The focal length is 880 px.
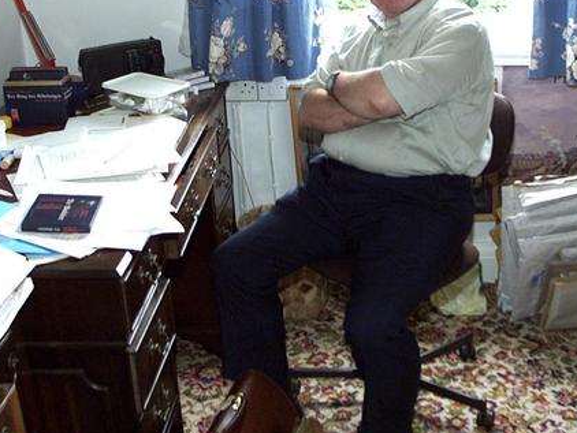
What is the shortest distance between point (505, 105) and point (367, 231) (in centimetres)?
51

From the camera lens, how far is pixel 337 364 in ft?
8.81

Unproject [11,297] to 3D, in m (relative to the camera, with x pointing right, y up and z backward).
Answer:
(-0.48, -0.14, -1.53)

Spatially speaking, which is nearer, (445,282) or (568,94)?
(445,282)

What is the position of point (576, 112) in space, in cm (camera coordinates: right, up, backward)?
(96, 35, -292)

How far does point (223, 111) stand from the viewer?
286 cm

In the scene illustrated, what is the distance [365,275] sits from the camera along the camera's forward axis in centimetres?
213

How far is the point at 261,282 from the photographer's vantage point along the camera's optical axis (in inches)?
87.9

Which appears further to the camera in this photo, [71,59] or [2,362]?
[71,59]

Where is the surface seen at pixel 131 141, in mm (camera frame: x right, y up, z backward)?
(-388, 187, -2172)

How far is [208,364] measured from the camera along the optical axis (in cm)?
274

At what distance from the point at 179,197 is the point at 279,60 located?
38.3 inches

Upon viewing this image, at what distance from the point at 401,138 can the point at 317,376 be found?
0.76m

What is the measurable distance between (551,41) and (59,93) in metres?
1.50

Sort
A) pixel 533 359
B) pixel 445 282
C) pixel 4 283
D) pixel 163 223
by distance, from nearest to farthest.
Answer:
1. pixel 4 283
2. pixel 163 223
3. pixel 445 282
4. pixel 533 359

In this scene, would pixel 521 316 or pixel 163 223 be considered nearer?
pixel 163 223

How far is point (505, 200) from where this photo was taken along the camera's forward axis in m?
2.85

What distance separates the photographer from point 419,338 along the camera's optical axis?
282 cm

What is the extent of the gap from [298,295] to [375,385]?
33.2 inches

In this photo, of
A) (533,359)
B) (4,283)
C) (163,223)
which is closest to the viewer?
(4,283)

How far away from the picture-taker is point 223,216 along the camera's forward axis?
2.71m

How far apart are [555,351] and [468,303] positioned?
0.34 m

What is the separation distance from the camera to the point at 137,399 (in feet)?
5.66
